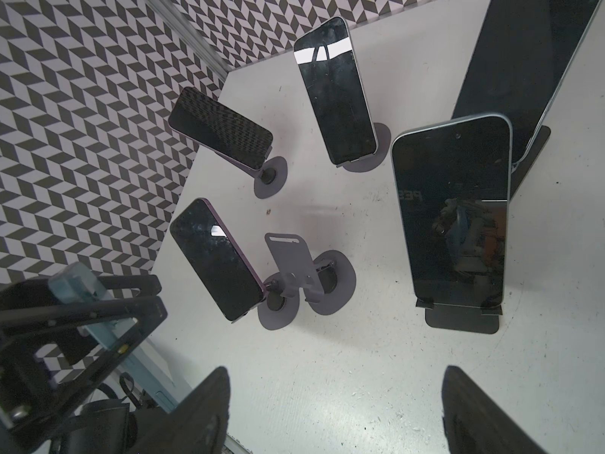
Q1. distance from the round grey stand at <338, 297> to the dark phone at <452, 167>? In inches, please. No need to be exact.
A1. About 9 in.

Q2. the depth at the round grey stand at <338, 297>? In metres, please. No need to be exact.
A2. About 0.34 m.

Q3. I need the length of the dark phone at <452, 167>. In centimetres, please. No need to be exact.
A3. About 14 cm.

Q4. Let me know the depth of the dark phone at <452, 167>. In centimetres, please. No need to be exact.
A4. About 17 cm.

